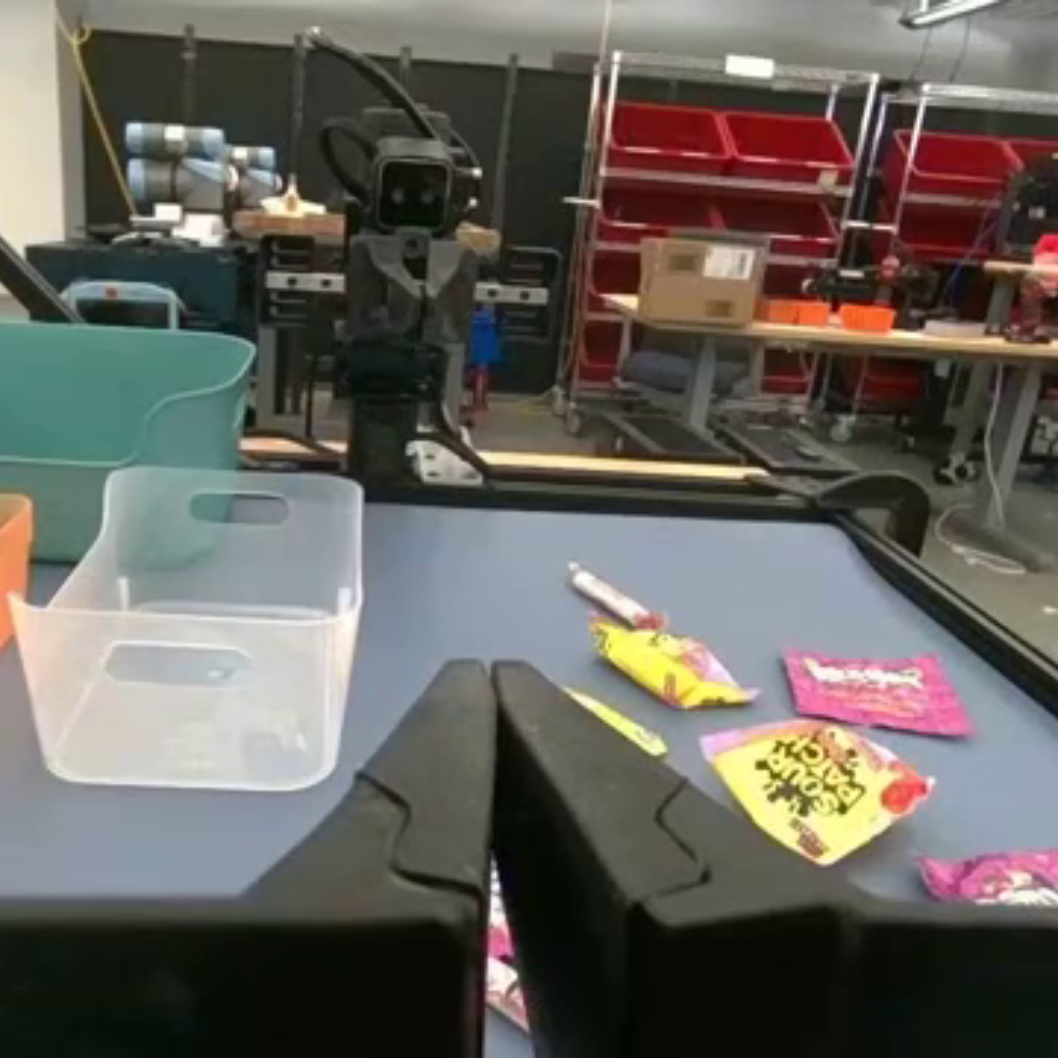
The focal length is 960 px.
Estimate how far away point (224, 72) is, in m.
3.84
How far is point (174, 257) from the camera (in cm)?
269.1
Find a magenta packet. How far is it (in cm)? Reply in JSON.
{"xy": [847, 689], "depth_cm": 50.3}
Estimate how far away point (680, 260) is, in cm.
280.5
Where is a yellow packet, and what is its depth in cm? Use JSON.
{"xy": [656, 656], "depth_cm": 48.8}
